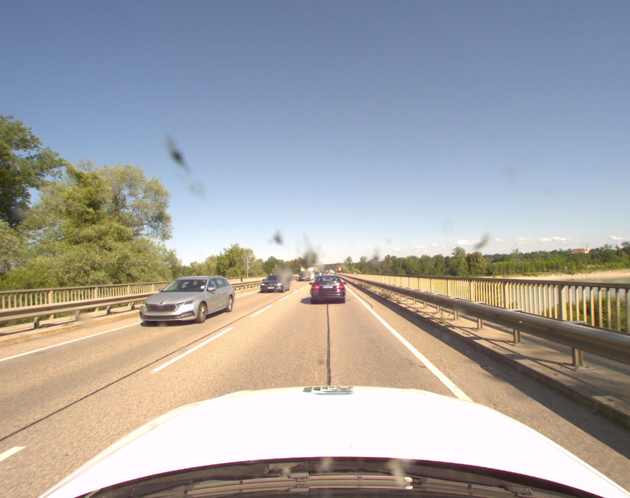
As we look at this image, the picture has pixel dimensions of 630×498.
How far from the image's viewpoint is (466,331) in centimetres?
665

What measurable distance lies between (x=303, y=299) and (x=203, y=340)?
11149 mm

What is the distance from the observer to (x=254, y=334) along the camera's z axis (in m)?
7.81

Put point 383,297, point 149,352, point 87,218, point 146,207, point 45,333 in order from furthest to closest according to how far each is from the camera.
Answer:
point 146,207, point 87,218, point 383,297, point 45,333, point 149,352

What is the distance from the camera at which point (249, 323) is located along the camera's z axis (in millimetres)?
9682

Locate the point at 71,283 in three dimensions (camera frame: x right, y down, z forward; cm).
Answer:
(-1636, 232, 2125)

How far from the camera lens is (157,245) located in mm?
33459

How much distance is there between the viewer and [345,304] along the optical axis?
46.5ft

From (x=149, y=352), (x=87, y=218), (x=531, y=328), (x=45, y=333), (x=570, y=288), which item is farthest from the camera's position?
(x=87, y=218)

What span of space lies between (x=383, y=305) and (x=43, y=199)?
114 ft

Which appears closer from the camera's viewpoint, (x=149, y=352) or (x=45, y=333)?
(x=149, y=352)

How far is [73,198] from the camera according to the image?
23502 millimetres

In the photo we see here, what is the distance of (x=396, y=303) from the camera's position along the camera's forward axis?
13.1 m

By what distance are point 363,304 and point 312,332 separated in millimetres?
7180

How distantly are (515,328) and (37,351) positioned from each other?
941cm

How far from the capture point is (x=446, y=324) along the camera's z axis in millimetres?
7599

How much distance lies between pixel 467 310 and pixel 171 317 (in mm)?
7919

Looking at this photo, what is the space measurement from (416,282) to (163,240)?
3005cm

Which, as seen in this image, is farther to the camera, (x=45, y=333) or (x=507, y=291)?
(x=45, y=333)

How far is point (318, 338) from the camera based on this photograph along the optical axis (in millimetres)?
7187

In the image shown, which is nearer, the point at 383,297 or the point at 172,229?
the point at 383,297

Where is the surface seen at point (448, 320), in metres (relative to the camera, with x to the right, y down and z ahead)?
(3.69, 1.93, 8.22)

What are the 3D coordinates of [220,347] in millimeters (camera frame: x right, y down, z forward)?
(-2020, 2092, 6553)
